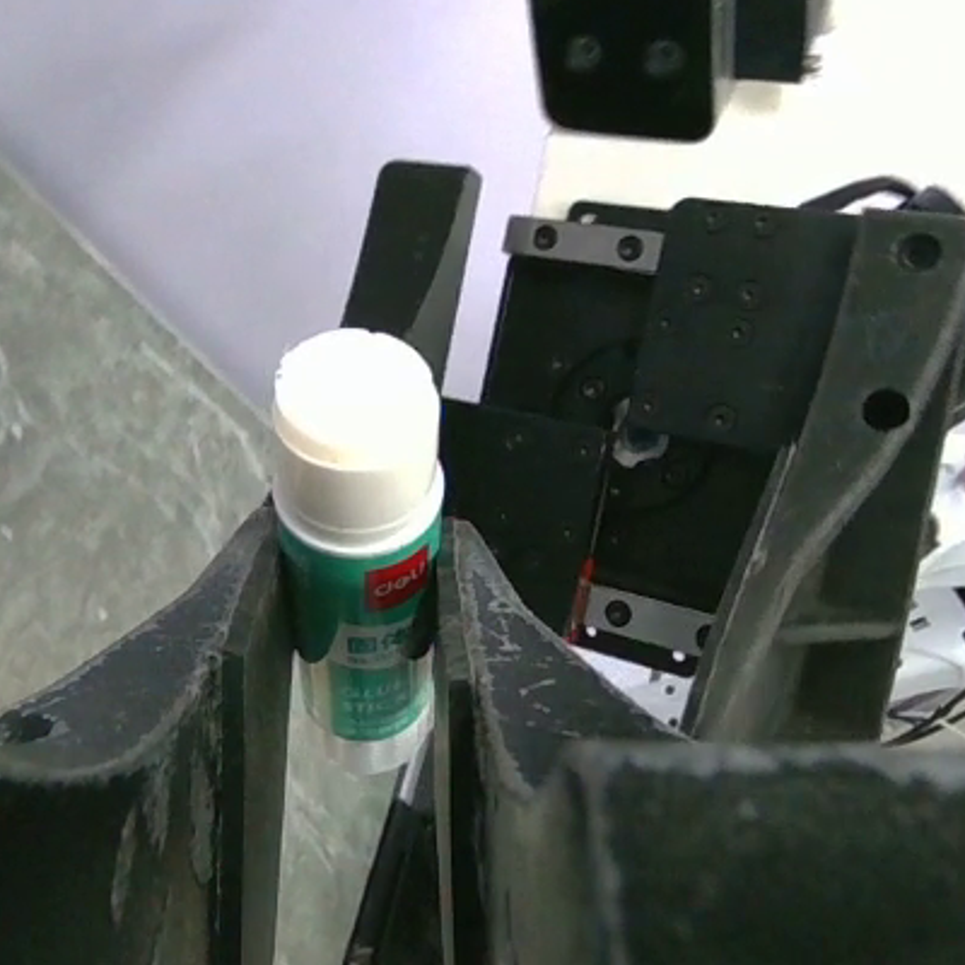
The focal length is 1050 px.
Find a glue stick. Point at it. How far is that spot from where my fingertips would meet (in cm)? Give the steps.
Where the fingertips would meet: pixel (372, 534), depth ≈ 14.9 cm
Glue stick: pixel (355, 394), depth ≈ 10.6 cm
Ahead = object depth - fingertip depth = 10.6 - 14.9 = -4.3 cm
Right of the fingertips ≈ 0.0 cm
Down from the fingertips ≈ -1.9 cm
Distance = √(ahead² + right² + down²) = √((-4.3)² + 0.0² + (-1.9)²) = 4.7 cm
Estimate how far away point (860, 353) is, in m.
0.184
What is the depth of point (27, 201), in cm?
75.6
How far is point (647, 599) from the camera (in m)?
0.224
